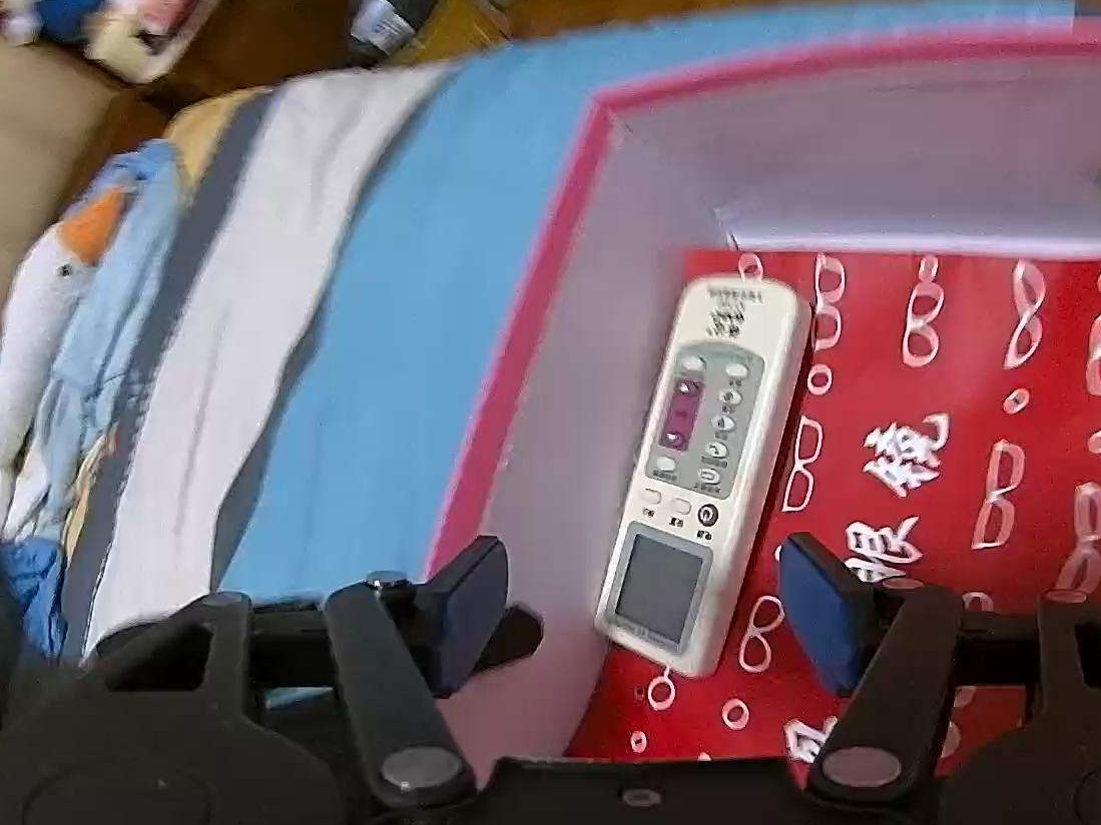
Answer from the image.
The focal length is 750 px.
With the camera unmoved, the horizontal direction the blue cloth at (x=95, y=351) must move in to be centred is right.
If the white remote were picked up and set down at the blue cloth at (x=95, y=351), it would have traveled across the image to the left.
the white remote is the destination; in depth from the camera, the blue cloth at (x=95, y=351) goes closer
